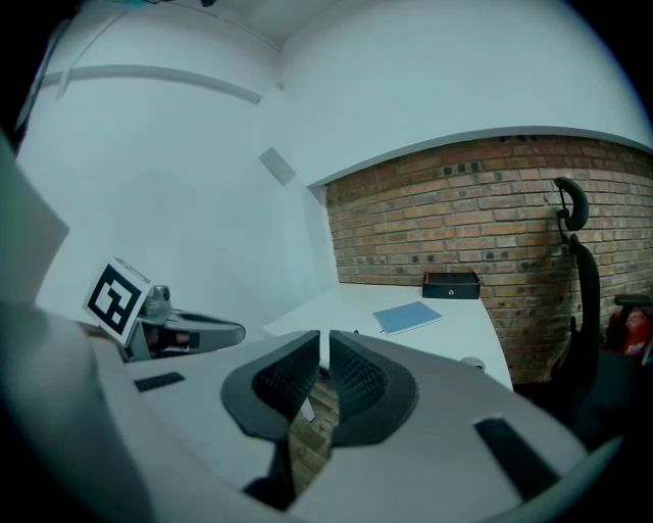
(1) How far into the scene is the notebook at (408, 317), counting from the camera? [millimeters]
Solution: 503 millimeters.
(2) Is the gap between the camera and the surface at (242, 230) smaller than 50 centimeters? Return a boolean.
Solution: False
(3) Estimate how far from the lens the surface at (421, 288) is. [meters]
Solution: 0.709 meters.
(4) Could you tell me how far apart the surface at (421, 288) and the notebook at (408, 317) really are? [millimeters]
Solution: 287 millimeters.
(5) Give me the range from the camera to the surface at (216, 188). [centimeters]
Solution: 62.7 centimeters.
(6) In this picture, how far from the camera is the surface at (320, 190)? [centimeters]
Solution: 100.0 centimeters.
